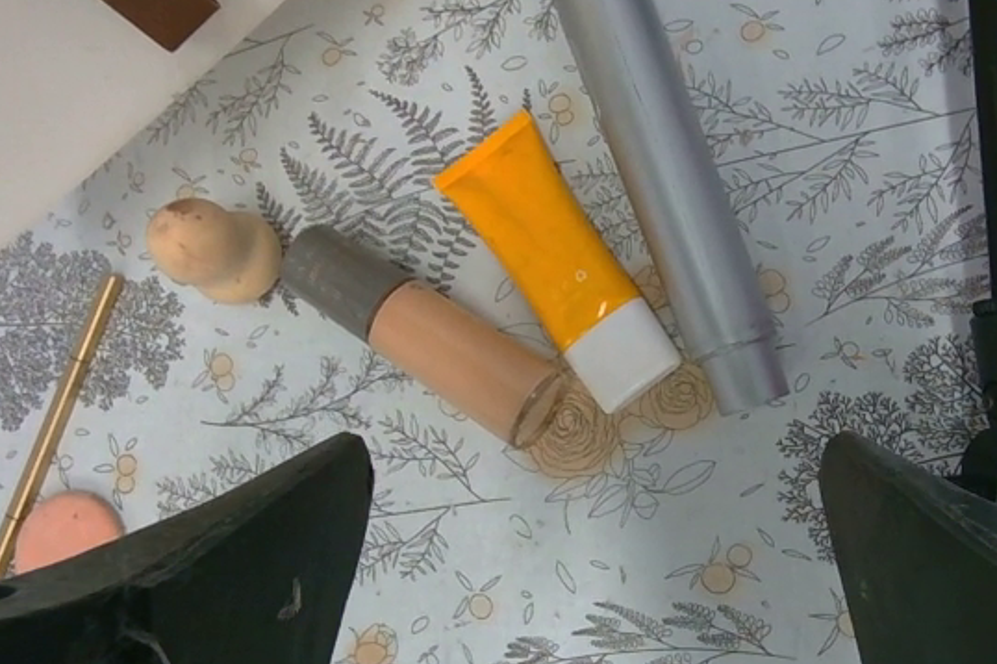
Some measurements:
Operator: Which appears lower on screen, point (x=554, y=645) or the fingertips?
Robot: point (x=554, y=645)
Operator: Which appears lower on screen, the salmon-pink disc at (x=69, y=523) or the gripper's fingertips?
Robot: the salmon-pink disc at (x=69, y=523)
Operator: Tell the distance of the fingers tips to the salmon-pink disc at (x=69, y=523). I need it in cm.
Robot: 29.5cm
